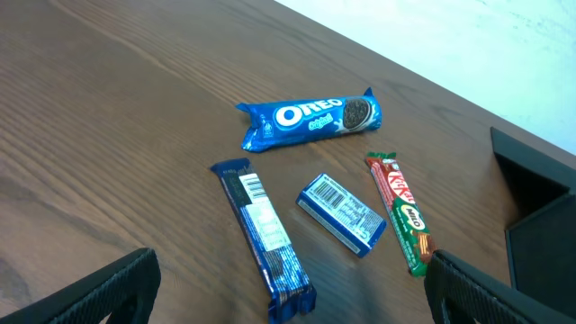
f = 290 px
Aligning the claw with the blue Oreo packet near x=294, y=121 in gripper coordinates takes 0.2in to the right and 0.9in down.
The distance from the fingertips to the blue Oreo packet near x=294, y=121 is 8.5in.
